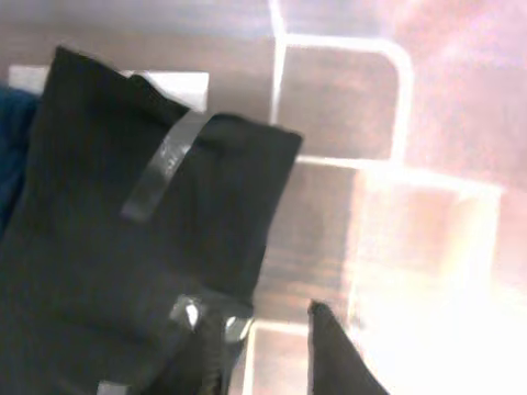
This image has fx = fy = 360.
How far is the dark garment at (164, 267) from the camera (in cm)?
17.6
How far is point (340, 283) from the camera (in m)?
0.22
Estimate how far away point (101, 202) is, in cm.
16.9
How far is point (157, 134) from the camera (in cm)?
17.6
